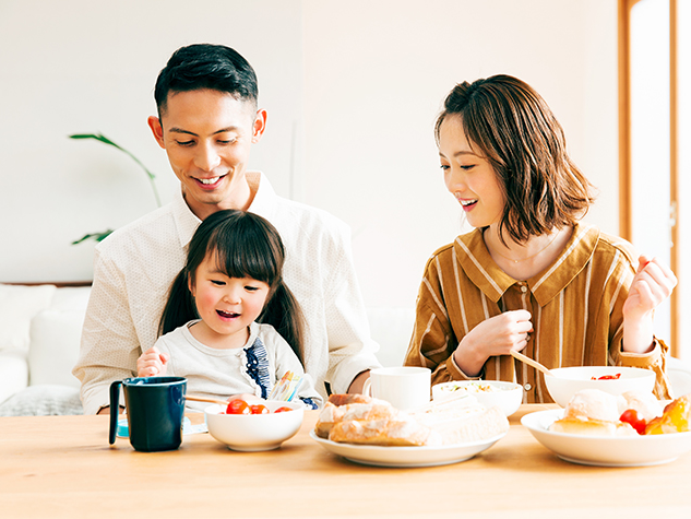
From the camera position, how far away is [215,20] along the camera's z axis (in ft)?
14.2

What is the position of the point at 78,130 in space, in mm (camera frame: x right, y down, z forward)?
(-1638, -789, 4260)

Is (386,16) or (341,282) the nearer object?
(341,282)

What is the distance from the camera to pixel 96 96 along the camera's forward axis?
14.0 ft

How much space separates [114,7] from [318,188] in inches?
65.9

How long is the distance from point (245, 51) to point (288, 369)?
3131 mm

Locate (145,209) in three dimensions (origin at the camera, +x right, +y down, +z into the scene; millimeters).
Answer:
(-1234, -310, 4296)

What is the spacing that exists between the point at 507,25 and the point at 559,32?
1.16ft

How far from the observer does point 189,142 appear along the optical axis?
1.64 metres

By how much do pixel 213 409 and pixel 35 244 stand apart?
12.2 ft

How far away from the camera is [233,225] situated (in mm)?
1616

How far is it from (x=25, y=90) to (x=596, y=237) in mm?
3804

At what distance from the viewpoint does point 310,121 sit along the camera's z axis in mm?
4551

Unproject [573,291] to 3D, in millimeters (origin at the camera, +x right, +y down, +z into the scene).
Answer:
(492, 68, 1501)

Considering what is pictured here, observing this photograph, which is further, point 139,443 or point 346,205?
point 346,205

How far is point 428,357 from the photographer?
1585 millimetres

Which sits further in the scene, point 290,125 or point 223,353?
point 290,125

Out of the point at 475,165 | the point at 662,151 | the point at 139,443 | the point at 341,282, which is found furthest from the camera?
the point at 662,151

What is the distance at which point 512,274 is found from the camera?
1.56 meters

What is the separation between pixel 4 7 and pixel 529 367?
4.07 metres

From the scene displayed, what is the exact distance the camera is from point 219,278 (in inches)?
61.6

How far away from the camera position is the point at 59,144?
426cm

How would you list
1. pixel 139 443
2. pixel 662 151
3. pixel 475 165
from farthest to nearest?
pixel 662 151
pixel 475 165
pixel 139 443
